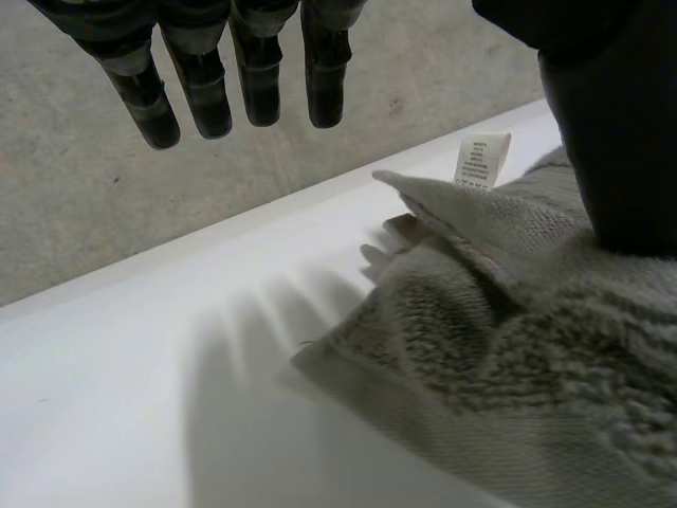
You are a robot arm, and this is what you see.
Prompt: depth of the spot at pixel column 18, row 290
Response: Approximately 52.5 cm

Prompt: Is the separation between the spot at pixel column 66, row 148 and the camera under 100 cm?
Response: Yep

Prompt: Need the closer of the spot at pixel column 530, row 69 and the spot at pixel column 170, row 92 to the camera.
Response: The spot at pixel column 170, row 92

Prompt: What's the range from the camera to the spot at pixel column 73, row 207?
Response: Approximately 52.9 cm

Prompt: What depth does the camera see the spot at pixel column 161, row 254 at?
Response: Approximately 50.6 cm

